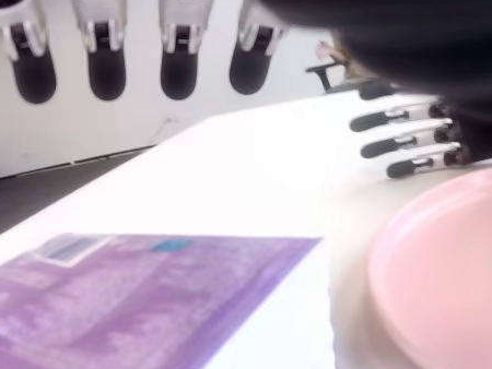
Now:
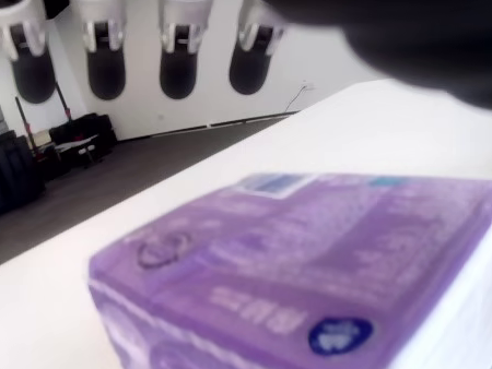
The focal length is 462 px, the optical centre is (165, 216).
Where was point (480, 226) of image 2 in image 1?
[253, 299]
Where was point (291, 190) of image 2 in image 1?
[80, 257]
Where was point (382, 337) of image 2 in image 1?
out of view
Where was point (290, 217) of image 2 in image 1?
[65, 291]
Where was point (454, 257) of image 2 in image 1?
[209, 339]
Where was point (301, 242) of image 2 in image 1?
[68, 321]
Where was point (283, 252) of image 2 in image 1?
[50, 332]
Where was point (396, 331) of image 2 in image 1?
out of view
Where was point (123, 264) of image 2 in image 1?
out of view
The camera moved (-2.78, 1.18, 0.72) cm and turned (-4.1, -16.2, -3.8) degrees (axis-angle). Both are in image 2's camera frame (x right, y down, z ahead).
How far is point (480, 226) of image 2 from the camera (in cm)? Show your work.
Match in image 1: (253, 299)
Lens distortion: too large to triangulate
Depth ≈ 8.7 cm
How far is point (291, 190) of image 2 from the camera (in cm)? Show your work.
Match in image 1: (80, 257)
Lens distortion: small
Without the rotation = (80, 257) rotated by (4.1, 16.2, 3.8) degrees = (210, 222)
Parallax in x = 210 − 291 = -81 px
Pixels from centre = 210 − 165 = 45 px
Depth = (focal length × move right − pixels from centre × move ahead) / parallax = (462 × (-2.78) − 45 × 0.72) / (-81) = (-1284.36 − 32.4) / (-81) = -1316.76 / (-81) = 16.3 cm
